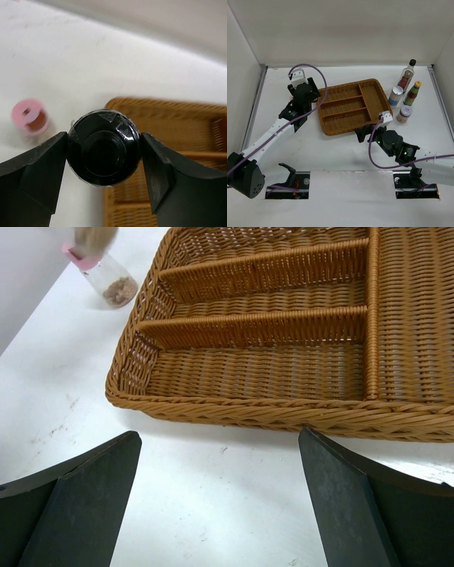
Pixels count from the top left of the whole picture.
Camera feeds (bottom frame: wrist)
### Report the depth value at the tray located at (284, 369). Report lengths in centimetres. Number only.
29.8

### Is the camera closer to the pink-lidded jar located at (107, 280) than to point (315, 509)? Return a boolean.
false

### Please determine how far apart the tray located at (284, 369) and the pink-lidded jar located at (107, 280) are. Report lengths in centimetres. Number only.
32.2

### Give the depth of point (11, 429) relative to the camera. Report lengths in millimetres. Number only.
440

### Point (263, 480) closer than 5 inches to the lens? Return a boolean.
false

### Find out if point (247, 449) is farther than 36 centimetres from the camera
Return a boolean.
false

